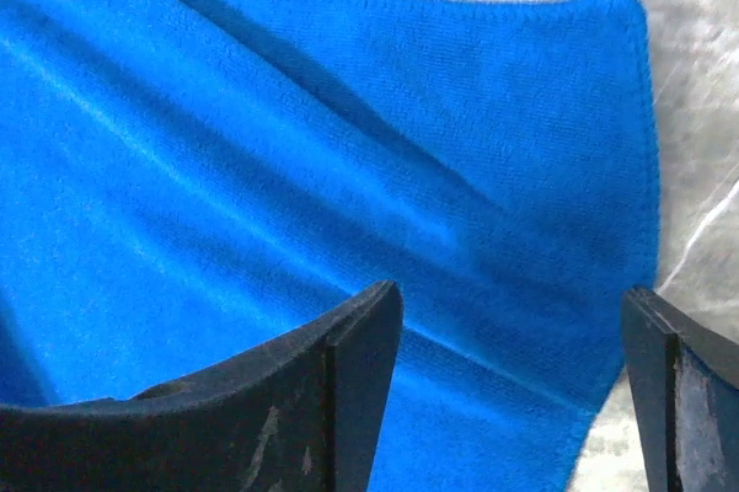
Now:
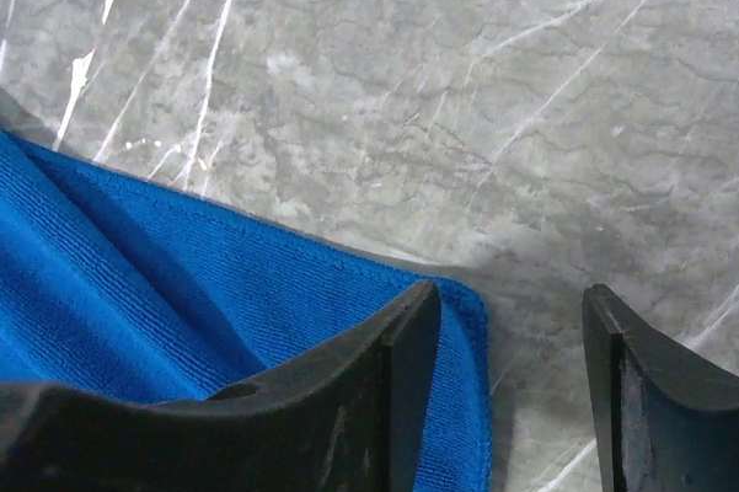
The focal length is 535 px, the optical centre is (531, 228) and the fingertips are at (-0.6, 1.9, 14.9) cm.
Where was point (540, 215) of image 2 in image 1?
out of view
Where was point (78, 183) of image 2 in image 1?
out of view
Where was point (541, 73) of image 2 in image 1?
out of view
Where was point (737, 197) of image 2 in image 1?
out of view
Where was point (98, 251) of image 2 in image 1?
[240, 59]
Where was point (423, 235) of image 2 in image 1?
out of view
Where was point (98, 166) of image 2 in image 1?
out of view
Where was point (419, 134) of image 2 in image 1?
out of view
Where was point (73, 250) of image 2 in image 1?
[219, 63]
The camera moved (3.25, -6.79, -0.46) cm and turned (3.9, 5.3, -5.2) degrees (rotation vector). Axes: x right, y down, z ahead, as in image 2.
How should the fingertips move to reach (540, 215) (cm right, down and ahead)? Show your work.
Match in image 1: out of view, so can't triangulate
Estimated depth ≈ 15.7 cm
Right of the camera = (x − centre x) × depth / focal length = (540 − 531) × 15.7 / 535 = 0.3 cm
Down from the camera = (y − centre y) × depth / focal length = (215 − 228) × 15.7 / 535 = -0.4 cm
From the fingertips = (right, down, depth) − fingertips = (0.3, -0.4, 15.7) − (-0.6, 1.9, 14.9) = (0.9, -2.3, 0.8) cm
Between the fingers? no
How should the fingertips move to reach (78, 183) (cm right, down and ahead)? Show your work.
Match in image 1: out of view, so can't triangulate
Estimated depth ≈ 19.5 cm
Right of the camera ≈ -16.7 cm
Down from the camera ≈ -1.7 cm
From the fingertips = (right, down, depth) − fingertips = (-16.7, -1.7, 19.5) − (-0.6, 1.9, 14.9) = (-16.1, -3.6, 4.6) cm
Between the fingers? no
